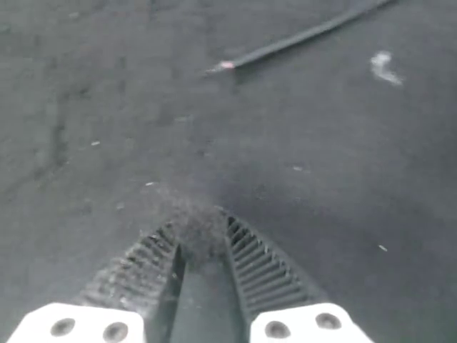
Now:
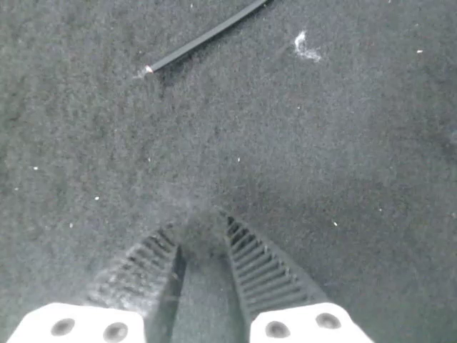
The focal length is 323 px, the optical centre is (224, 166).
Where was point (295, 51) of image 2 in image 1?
[373, 69]
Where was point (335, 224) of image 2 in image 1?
[384, 249]
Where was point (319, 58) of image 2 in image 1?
[398, 82]
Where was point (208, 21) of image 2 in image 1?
[289, 25]
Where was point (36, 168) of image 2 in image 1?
[94, 143]
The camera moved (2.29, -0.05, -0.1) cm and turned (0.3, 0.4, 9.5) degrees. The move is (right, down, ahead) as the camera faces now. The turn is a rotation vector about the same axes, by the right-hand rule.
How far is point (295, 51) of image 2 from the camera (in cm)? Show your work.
Same point in image 1: (373, 69)
Lens distortion: small
Corrected for the turn = (373, 69) rotated by (-0.3, -0.4, -9.5) degrees = (352, 48)
Parallax in x = 352 - 295 = 57 px
Pixels from centre = 352 - 224 = 128 px
Depth = (focal length * move right - pixels from centre * move ahead) / parallax = (323 * 2.29 - 128 * (-0.1)) / 57 = (739.67 - (-12.8)) / 57 = 752.47 / 57 = 13.2 cm
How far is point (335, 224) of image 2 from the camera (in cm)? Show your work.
Same point in image 1: (384, 249)
Lens distortion: small
Corrected for the turn = (384, 249) rotated by (-0.3, -0.4, -9.5) degrees = (393, 223)
Parallax in x = 393 - 335 = 58 px
Pixels from centre = 393 - 224 = 169 px
Depth = (focal length * move right - pixels from centre * move ahead) / parallax = (323 * 2.29 - 169 * (-0.1)) / 58 = (739.67 - (-16.9)) / 58 = 756.57 / 58 = 13.0 cm
